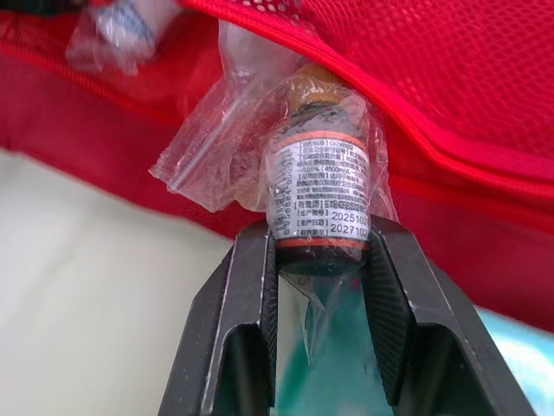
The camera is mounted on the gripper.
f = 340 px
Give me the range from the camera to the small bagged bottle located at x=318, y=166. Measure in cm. about 7.9 centimeters
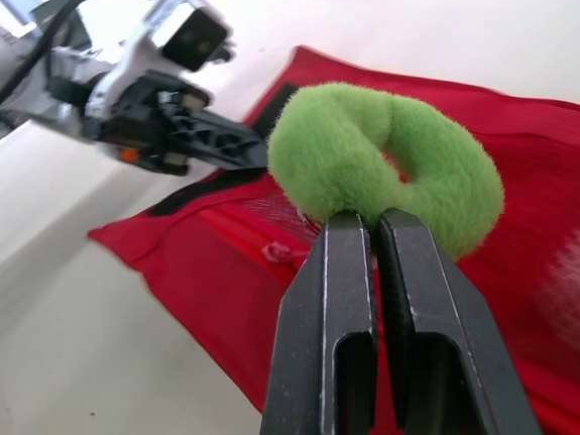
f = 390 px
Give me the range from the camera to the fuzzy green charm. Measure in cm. about 10.0 centimeters
